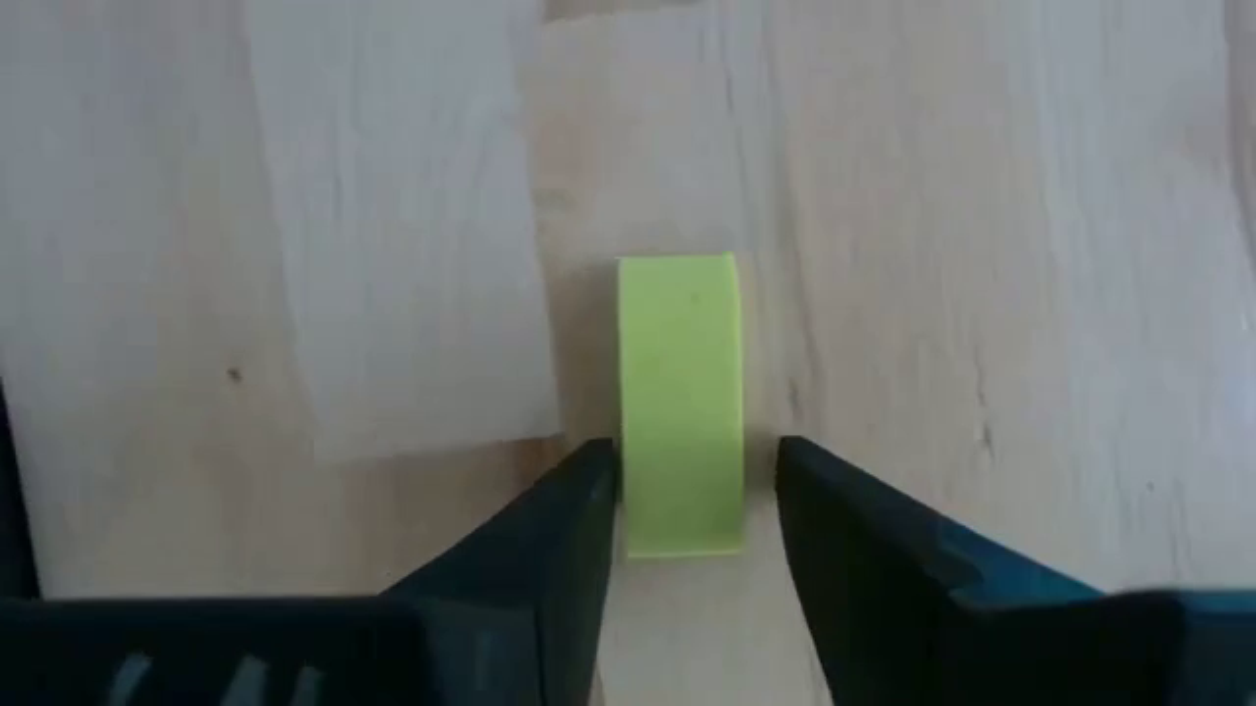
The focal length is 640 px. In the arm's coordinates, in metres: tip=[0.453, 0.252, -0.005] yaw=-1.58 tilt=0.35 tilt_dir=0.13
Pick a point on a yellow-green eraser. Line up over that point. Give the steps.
Yellow-green eraser: at (681, 395)
Where the gripper would land: (701, 462)
Offset right in the image ~ -0.004 m
Offset up in the image ~ 0.012 m
Image right, in the arm's axes = (cos(yaw), sin(yaw)) = (cos(-1.58), sin(-1.58)) = (-0.009, -1.000)
Image up, in the arm's axes = (-sin(yaw), cos(yaw)) = (1.000, -0.009)
Move = offset right * image right + offset up * image up = -0.004 * (-0.009, -1.000) + 0.012 * (1.000, -0.009) = (0.012, 0.004) m
Goal = tip + move = (0.453, 0.252) + (0.012, 0.004) = (0.465, 0.256) m
Length of the move = sqrt(0.012**2 + 0.004**2) = 0.013 m
Lined up before the move (within 0.02 m)? 0.013 < 0.02, so yes
